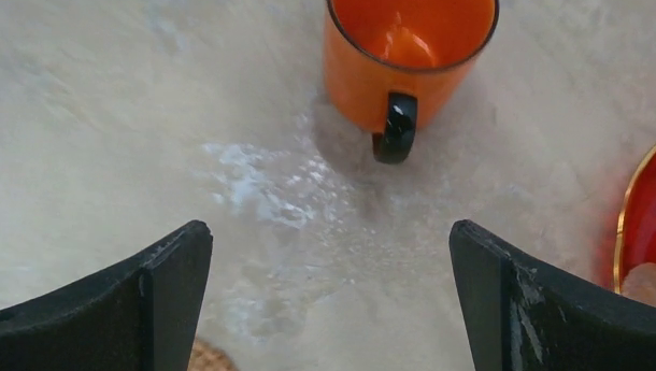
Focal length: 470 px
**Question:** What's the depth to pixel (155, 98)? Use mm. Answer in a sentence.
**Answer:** The distance between the lens and pixel (155, 98) is 296 millimetres.

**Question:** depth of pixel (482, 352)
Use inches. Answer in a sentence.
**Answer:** The camera sees pixel (482, 352) at a depth of 4.9 inches.

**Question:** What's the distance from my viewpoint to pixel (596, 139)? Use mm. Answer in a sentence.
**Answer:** Seen from the camera, pixel (596, 139) lies at a depth of 307 millimetres.

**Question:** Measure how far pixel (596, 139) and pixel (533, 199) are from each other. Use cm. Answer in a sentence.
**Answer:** The straight-line distance between pixel (596, 139) and pixel (533, 199) is 6.6 centimetres.

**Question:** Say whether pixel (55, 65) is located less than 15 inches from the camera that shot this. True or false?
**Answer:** true

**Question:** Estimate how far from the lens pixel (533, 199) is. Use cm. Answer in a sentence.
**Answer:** The distance from the camera to pixel (533, 199) is 29.1 centimetres.

